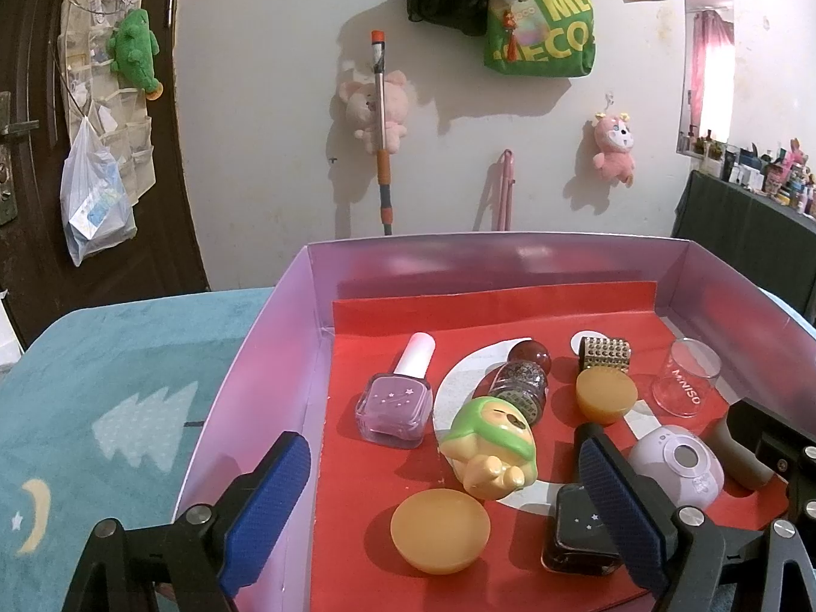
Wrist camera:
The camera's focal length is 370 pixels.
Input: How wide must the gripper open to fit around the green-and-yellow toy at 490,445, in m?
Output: 0.037
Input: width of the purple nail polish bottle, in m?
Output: 0.034
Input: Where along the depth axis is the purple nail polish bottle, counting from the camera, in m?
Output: 0.182
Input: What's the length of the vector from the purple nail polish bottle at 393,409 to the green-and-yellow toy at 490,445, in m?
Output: 0.058
